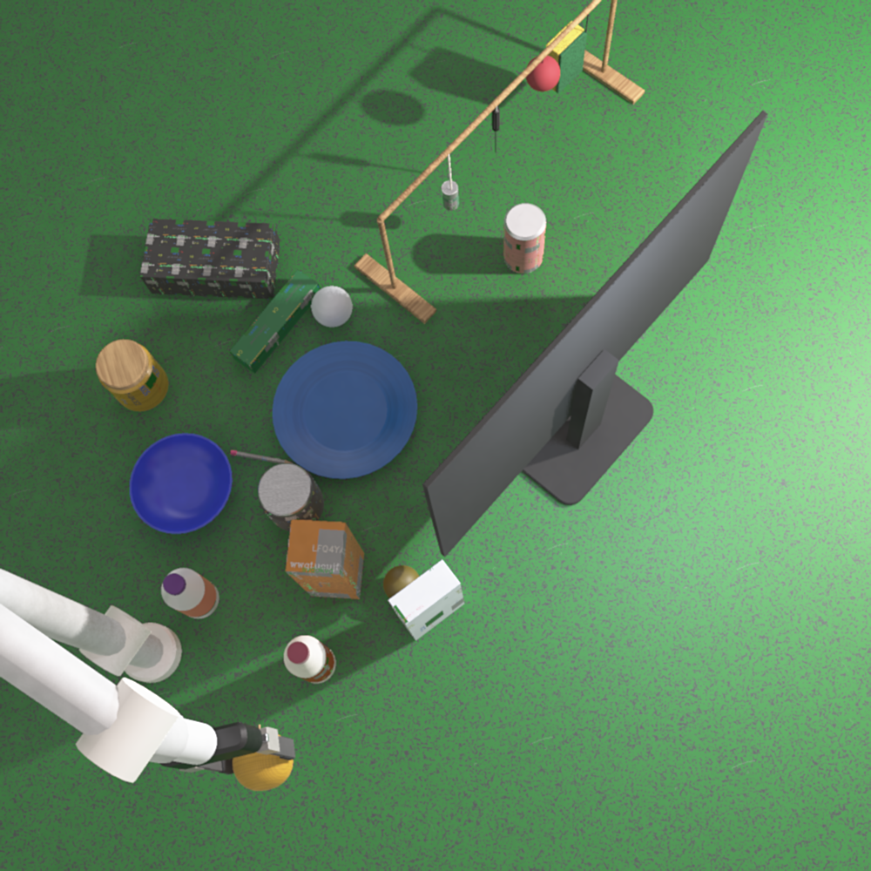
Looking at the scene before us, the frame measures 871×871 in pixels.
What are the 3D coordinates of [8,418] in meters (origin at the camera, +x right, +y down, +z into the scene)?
(-0.705, -0.028, 1.723)

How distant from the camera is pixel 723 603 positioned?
1.56 meters

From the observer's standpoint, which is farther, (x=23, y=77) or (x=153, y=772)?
(x=23, y=77)

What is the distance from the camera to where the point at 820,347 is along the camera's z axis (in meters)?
1.68

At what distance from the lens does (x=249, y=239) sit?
5.664 feet

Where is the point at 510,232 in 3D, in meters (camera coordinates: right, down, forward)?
(0.118, -0.318, 1.640)

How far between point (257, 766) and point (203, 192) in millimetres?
1043

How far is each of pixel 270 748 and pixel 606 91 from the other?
50.37 inches

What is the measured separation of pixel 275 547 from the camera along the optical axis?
64.15 inches

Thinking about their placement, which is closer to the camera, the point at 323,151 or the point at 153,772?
the point at 153,772

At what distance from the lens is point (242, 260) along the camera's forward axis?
171.5 cm

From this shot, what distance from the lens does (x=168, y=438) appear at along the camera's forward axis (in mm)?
1654

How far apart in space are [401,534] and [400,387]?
9.45 inches

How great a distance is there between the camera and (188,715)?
5.111 feet

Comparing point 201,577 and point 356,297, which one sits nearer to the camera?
point 201,577

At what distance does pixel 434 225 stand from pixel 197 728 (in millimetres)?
1004

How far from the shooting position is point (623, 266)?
3.924ft
